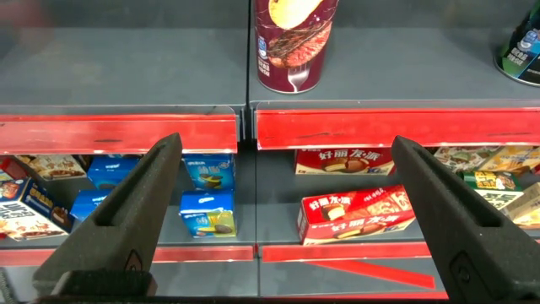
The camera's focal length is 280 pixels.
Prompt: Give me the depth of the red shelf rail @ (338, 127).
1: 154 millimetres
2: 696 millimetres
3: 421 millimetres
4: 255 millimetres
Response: 4

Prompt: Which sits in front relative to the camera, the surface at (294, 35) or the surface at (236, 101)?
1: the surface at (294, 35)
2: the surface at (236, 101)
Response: 1

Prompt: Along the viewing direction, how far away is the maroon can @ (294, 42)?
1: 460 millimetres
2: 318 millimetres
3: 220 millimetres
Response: 3

